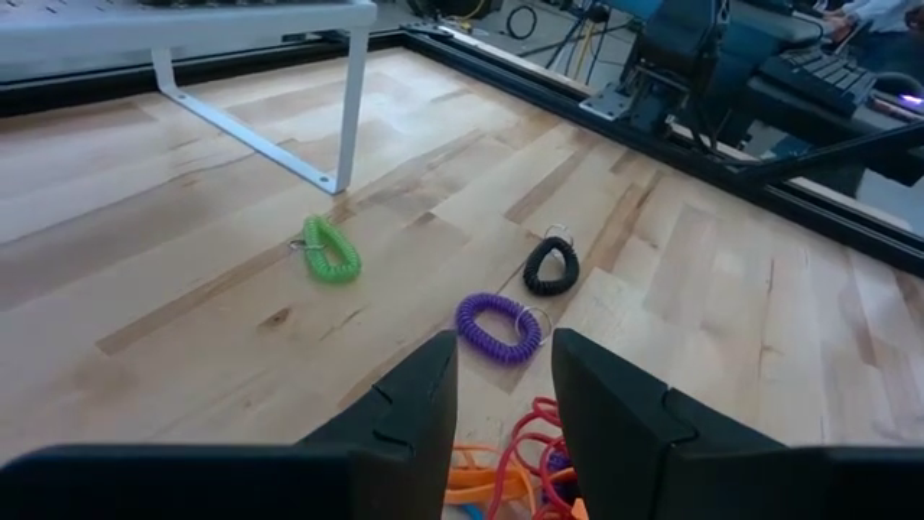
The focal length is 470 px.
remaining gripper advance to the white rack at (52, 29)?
Roughly 8.2 cm
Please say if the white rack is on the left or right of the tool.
Left
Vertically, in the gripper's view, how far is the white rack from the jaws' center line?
7.7 cm up
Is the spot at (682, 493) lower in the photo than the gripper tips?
Yes
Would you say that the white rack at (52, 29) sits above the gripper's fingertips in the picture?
Yes
